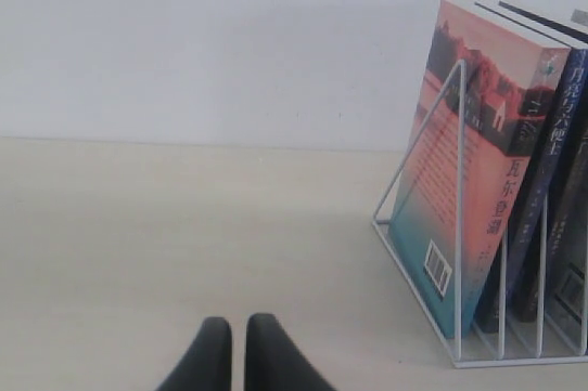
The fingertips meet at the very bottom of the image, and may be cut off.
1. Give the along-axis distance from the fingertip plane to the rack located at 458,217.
Around 26.6 centimetres to go.
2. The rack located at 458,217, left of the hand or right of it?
My answer: right.
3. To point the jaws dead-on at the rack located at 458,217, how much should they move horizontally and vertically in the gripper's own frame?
You'd move 15.6 centimetres to the right and 5.1 centimetres down.
